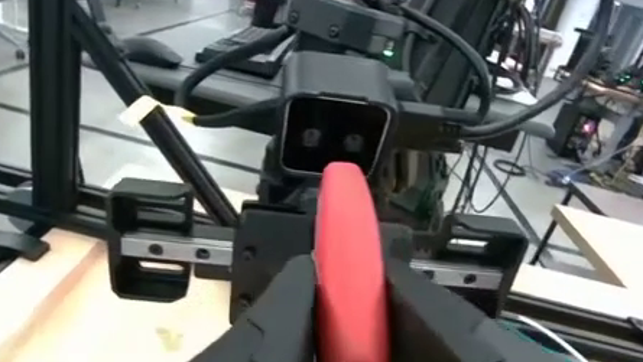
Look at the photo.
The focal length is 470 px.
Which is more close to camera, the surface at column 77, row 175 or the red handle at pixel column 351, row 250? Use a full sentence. In the comparison between the surface at column 77, row 175 and the red handle at pixel column 351, row 250, the closer to the camera is the red handle at pixel column 351, row 250.
